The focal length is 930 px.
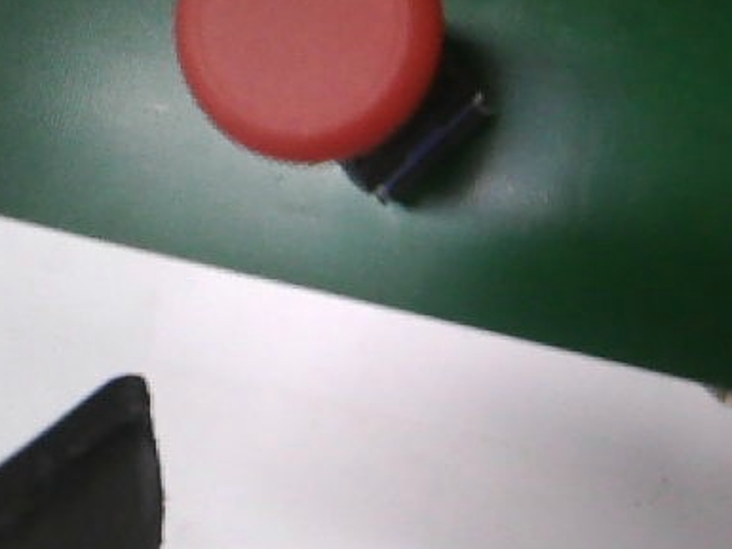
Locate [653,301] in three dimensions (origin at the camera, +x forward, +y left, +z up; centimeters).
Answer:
(19.4, -6.0, -0.6)

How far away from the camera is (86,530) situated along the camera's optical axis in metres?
0.10

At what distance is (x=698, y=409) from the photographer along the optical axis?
0.856ft

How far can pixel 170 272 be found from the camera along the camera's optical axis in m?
0.29

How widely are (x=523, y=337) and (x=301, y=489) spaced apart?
10.9 cm

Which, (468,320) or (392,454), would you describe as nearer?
(468,320)

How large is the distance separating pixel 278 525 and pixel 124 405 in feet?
0.61

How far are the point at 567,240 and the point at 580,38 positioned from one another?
44mm

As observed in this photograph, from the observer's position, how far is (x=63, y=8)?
215 millimetres

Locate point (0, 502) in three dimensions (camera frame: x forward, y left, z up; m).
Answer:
(0.090, 0.032, -0.020)

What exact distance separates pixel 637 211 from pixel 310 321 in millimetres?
116

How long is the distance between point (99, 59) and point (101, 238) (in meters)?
0.04

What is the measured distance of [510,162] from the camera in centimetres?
19.9

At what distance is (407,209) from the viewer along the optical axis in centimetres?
20.3

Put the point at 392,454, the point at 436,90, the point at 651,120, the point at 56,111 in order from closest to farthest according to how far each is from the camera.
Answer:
the point at 436,90, the point at 651,120, the point at 56,111, the point at 392,454

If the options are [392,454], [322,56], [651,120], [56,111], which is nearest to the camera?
[322,56]

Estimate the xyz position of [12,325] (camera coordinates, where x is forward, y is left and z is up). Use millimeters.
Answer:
(297, 105, -15)

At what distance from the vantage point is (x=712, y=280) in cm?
19.2

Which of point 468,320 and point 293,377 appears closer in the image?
point 468,320

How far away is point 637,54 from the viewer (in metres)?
0.19

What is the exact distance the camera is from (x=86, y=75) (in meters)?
0.21

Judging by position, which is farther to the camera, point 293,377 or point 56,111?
point 293,377

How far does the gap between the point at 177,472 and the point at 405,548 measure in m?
0.07
